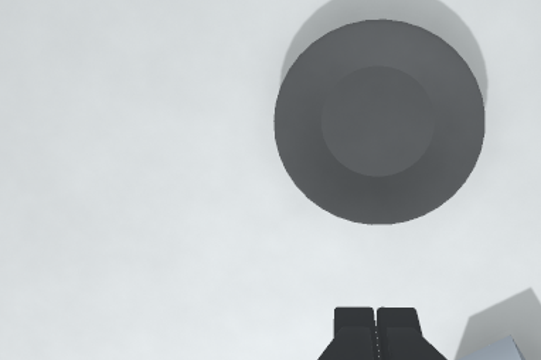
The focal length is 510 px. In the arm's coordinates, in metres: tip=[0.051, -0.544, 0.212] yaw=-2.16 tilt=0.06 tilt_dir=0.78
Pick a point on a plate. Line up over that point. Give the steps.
Plate: at (380, 122)
Spot straight below the gripper: (371, 125)
Error right in the picture ~ 0.007 m
Error up in the picture ~ 0.002 m
Picture right, in the arm's axes = (cos(yaw), sin(yaw)) = (cos(-2.16), sin(-2.16)) = (-0.556, -0.831)
Picture up, in the arm's axes = (-sin(yaw), cos(yaw)) = (0.831, -0.556)
Move = error right * picture right + error up * picture up = 0.007 * (-0.556, -0.831) + 0.002 * (0.831, -0.556) = (-0.002, -0.007) m
Target = tip + move = (0.051, -0.544) + (-0.002, -0.007) = (0.049, -0.551) m
Distance to move = sqrt((-0.002)**2 + (-0.007)**2) = 0.007 m
Already lined up (within 0.02 m)? 0.007 < 0.02, so yes
